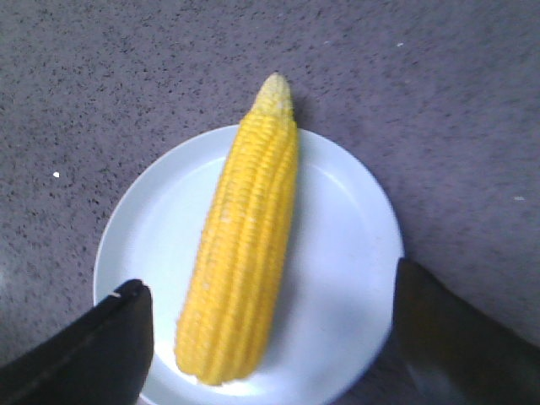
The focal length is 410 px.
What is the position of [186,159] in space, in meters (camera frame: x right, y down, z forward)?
(-0.055, -0.023, 0.280)

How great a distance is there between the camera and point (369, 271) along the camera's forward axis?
242 millimetres

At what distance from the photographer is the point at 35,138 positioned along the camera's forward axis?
12.76 inches

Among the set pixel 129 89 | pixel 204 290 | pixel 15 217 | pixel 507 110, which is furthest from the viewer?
pixel 129 89

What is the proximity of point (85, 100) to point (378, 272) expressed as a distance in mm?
254

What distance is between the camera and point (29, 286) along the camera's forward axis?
0.282 metres

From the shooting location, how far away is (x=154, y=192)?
0.278m

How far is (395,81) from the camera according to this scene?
29.1 centimetres

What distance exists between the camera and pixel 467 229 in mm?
250

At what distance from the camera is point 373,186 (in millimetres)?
247

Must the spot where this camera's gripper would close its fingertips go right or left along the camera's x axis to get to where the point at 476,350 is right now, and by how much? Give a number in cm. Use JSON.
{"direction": "right", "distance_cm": 3.5}

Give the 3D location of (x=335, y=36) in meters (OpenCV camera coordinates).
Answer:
(0.051, -0.117, 0.312)

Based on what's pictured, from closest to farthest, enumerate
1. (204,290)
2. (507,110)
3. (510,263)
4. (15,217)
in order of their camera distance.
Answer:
(204,290) < (510,263) < (507,110) < (15,217)

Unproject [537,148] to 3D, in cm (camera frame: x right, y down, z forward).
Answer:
(16.8, -2.7, 26.0)

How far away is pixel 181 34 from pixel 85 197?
15.0 centimetres

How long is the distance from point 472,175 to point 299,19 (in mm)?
172

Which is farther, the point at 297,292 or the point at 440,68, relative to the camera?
the point at 440,68

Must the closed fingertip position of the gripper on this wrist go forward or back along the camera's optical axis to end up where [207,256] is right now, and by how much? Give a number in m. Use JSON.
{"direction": "forward", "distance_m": 0.100}

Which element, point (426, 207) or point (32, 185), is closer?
point (426, 207)

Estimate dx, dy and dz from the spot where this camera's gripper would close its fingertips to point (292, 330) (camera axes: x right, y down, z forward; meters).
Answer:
(0.012, 0.048, 0.126)

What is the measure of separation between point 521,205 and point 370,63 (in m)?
0.136

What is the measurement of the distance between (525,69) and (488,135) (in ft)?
0.182

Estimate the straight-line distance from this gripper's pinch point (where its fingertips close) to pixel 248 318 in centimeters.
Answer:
9.8

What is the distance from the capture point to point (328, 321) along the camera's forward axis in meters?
0.241

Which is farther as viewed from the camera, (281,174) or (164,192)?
(164,192)

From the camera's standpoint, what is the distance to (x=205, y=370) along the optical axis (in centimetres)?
20.2

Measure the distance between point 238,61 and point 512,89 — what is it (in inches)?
7.54
